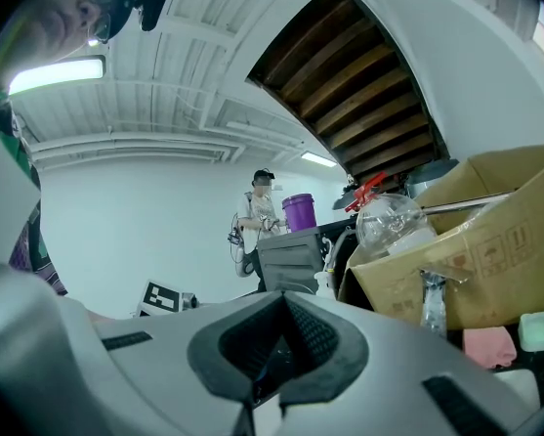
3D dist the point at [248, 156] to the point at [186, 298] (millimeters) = 2822
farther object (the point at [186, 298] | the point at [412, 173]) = point at [412, 173]
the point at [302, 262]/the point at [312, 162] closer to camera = point at [302, 262]
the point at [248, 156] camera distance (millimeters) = 2700
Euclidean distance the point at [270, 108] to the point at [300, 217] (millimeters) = 1634
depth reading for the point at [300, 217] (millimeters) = 704
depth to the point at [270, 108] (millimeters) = 1596
